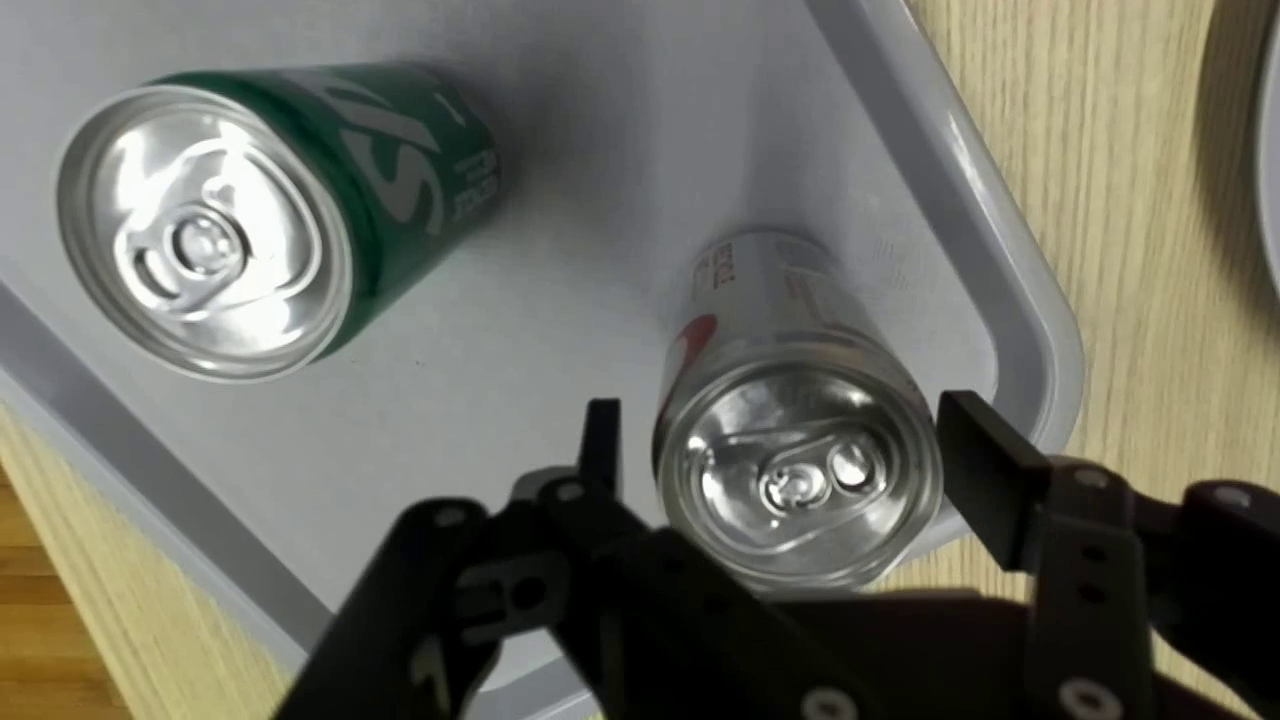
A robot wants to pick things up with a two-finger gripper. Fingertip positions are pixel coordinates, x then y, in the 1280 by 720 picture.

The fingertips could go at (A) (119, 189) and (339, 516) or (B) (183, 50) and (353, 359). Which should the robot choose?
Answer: B

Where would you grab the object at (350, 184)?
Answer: [[196, 25], [376, 365]]

